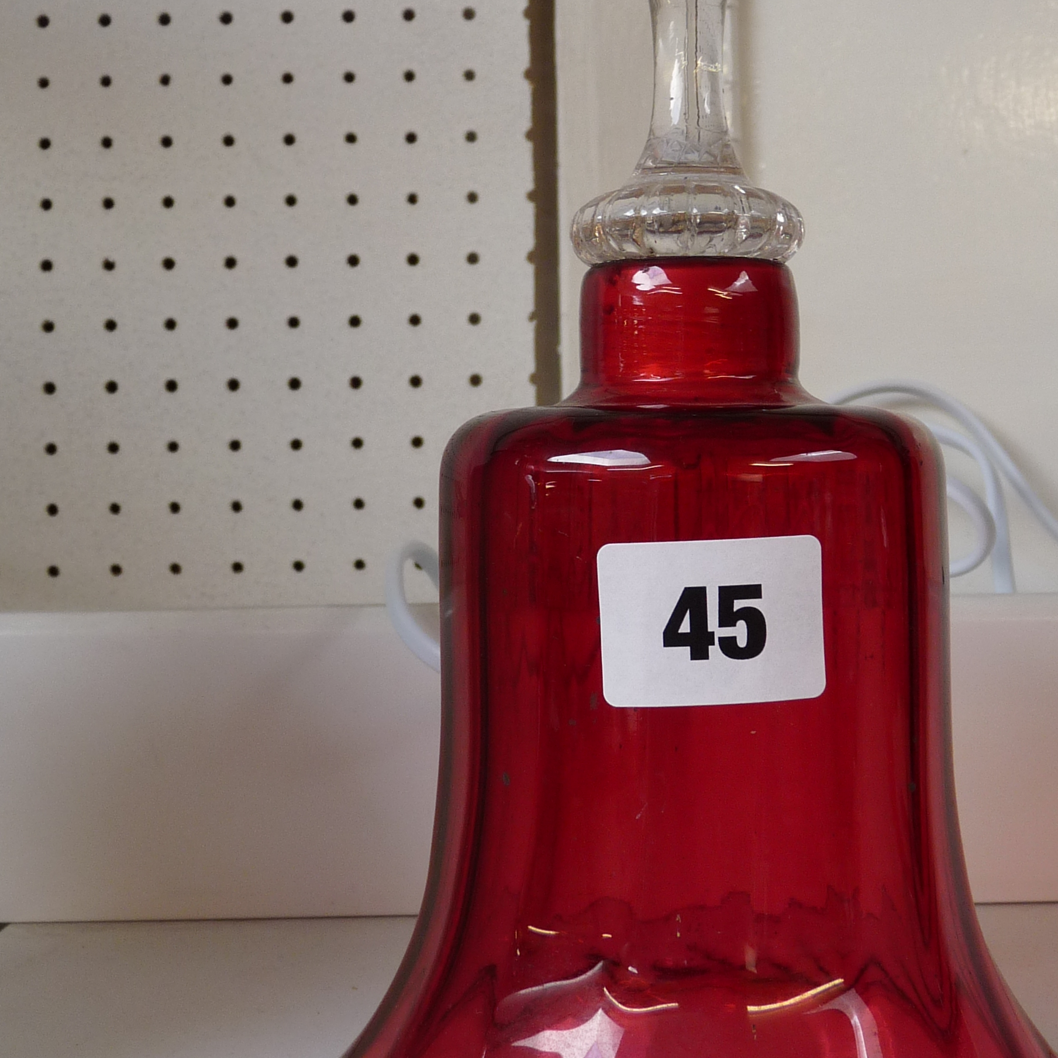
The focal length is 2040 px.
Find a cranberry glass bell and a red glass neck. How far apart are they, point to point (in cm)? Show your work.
Cranberry glass bell: at (693, 703), depth ≈ 35.9 cm
Red glass neck: at (689, 334), depth ≈ 37.7 cm
Offset across the image ≈ 6.6 cm
Depth offset = 37.7 − 35.9 = 1.8 cm
Distance = √(offset across the image² + depth offset²) = √(6.6² + 1.8²) = 6.8 cm
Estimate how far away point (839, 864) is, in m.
0.369
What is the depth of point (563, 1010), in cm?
36.4
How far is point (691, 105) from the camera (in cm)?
38.4
